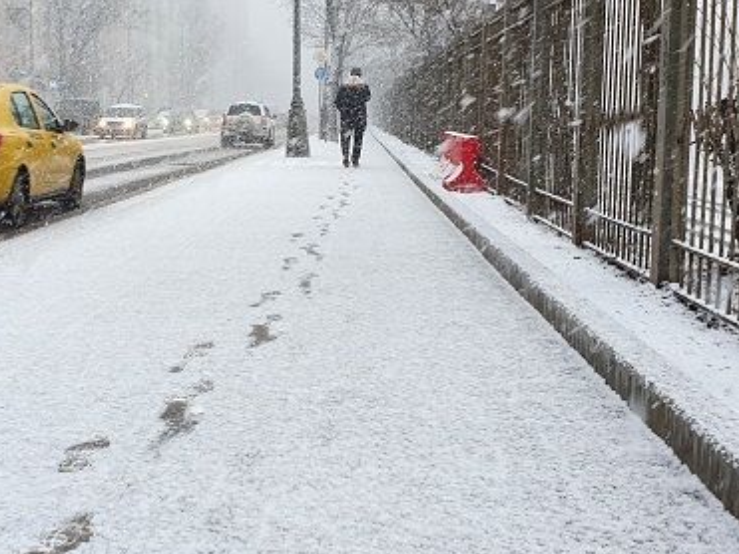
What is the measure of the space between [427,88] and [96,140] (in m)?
24.9

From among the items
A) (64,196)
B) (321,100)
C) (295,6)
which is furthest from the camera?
(321,100)

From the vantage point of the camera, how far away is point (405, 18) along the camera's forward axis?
36.6m

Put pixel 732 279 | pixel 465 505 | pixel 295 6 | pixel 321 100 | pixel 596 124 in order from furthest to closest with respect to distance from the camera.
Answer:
pixel 321 100, pixel 295 6, pixel 596 124, pixel 732 279, pixel 465 505

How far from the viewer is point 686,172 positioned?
18.8 ft

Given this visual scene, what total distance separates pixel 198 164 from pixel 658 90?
17741 millimetres

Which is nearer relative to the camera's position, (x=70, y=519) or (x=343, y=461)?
(x=70, y=519)

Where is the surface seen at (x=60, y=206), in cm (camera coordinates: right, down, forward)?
(-372, -85, 1260)

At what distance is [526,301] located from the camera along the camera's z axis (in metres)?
6.42

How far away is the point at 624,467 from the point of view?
11.3 feet

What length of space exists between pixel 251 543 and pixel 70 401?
4.92 ft

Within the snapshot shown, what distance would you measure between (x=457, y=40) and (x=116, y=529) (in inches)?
619

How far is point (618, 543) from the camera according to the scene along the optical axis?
9.33ft

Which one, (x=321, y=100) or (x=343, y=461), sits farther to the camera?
(x=321, y=100)

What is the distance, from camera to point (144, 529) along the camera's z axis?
2.78 m

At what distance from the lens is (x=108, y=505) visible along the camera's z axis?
9.62 ft

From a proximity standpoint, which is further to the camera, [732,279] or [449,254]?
[449,254]

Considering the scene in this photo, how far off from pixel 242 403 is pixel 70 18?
6329 cm

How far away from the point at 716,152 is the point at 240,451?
3.07 meters

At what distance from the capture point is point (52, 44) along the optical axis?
69282mm

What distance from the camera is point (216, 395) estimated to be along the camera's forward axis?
4.11 meters

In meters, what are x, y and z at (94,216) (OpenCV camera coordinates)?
(-3.02, -0.67, 11.51)

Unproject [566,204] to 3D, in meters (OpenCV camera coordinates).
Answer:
(1.61, -0.60, 8.83)
